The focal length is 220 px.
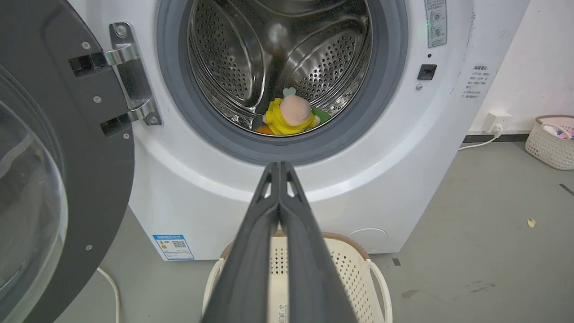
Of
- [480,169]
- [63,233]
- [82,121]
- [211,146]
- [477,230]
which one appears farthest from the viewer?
[480,169]

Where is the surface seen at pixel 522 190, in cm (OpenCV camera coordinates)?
(89.4, 13.0, 75.7)

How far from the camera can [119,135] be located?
281mm

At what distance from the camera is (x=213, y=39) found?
2.056 feet

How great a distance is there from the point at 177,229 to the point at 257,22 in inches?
22.39

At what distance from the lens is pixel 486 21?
9.99 inches

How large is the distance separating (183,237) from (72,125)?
1.108 ft

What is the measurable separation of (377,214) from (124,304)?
61.3 centimetres

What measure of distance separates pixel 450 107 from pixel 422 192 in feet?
0.595

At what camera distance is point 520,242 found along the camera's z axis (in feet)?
1.964

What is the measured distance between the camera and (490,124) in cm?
93.8

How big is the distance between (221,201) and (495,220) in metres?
0.840

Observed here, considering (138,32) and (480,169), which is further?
(480,169)

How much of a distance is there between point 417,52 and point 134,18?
0.371 m

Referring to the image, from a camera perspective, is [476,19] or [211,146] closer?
[476,19]

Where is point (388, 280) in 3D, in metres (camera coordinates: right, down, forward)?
(0.267, 0.311, 0.534)

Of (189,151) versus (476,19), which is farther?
(189,151)

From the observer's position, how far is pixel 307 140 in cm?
42.9

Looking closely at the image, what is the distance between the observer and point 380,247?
542 millimetres

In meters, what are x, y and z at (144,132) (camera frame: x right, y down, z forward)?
(-0.220, -0.037, 0.350)

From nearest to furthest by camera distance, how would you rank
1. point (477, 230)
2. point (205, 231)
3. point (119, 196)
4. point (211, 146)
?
point (119, 196) → point (211, 146) → point (205, 231) → point (477, 230)

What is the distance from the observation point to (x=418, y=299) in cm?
49.5

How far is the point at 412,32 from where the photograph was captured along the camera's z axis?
0.280m
